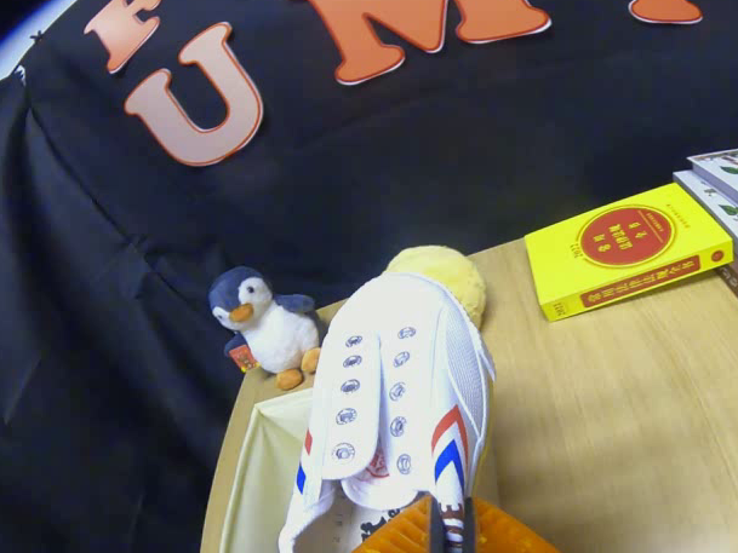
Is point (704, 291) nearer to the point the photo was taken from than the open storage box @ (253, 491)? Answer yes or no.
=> no
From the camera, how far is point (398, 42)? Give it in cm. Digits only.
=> 54.6
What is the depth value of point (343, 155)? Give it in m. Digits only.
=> 0.700
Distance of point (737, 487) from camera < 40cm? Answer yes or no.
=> yes
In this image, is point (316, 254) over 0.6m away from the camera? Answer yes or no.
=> yes
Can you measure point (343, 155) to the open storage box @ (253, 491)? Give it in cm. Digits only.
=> 62.0
